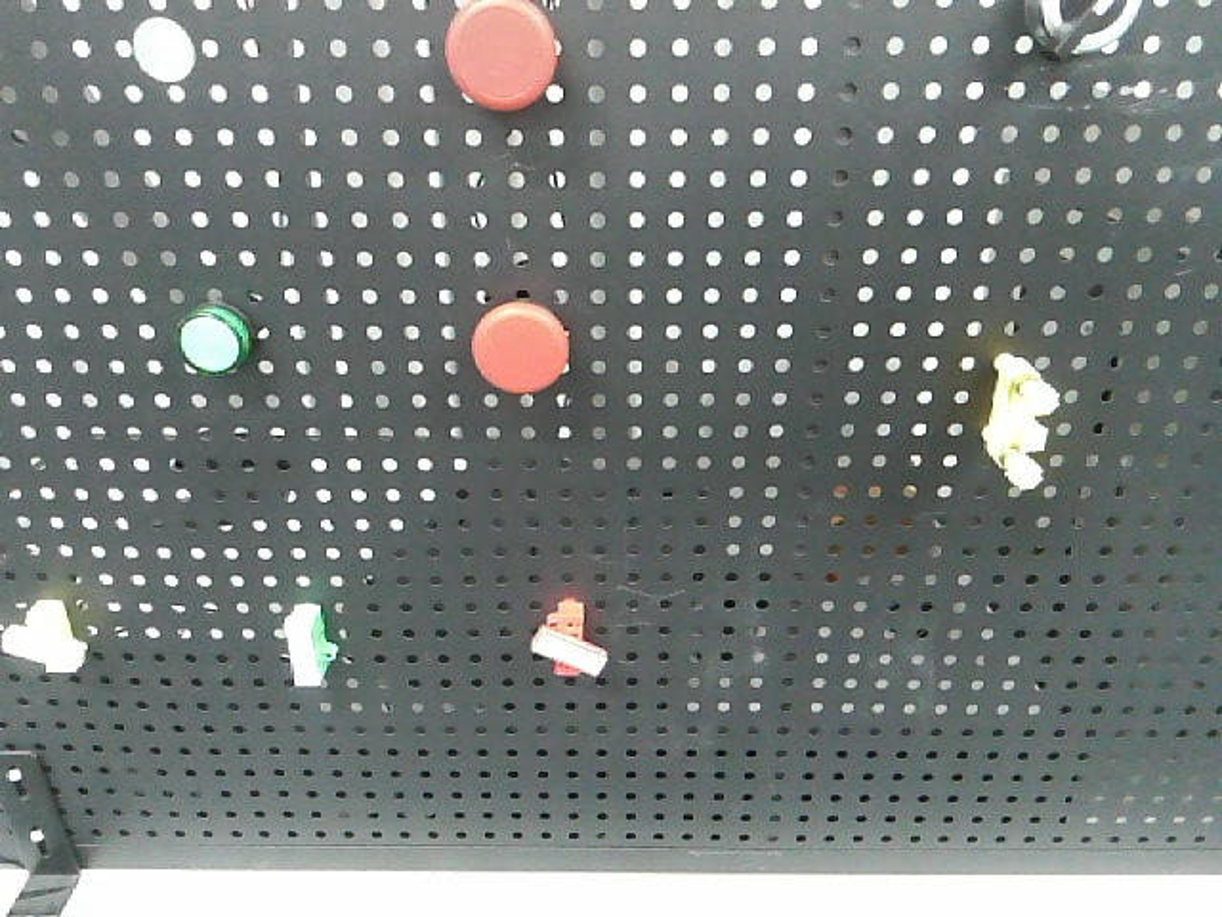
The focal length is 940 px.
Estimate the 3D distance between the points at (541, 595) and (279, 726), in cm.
16.4
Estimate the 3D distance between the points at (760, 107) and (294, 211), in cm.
18.7
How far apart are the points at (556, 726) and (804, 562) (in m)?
0.158
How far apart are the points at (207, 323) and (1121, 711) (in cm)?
47.7
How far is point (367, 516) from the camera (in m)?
0.435
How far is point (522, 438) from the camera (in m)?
0.420
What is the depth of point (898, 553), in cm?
44.6
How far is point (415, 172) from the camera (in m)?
0.368
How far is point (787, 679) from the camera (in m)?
0.479
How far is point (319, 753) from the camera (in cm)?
50.4
